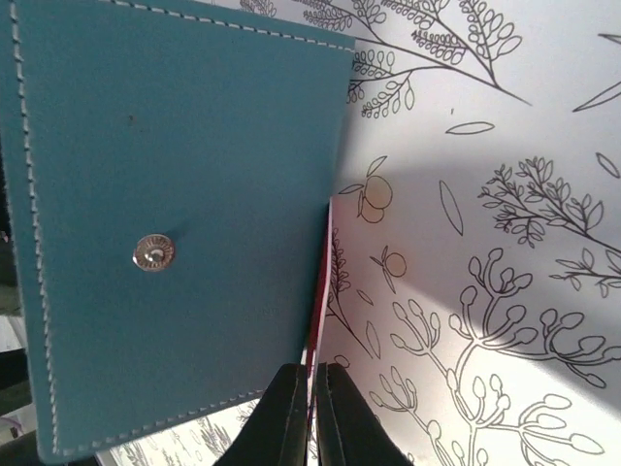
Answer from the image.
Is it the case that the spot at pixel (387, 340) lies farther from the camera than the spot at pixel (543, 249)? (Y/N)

Y.

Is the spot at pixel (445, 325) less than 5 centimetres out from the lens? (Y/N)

N.

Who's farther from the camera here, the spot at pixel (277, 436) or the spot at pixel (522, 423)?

The spot at pixel (522, 423).

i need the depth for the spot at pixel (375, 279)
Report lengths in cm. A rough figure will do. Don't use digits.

Twelve centimetres.

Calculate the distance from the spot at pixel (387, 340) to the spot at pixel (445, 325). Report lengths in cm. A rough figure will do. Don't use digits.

Two centimetres.

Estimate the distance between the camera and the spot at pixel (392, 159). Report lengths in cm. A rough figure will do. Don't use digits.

Eleven centimetres.

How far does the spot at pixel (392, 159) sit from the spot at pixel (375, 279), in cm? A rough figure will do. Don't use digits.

Three centimetres.

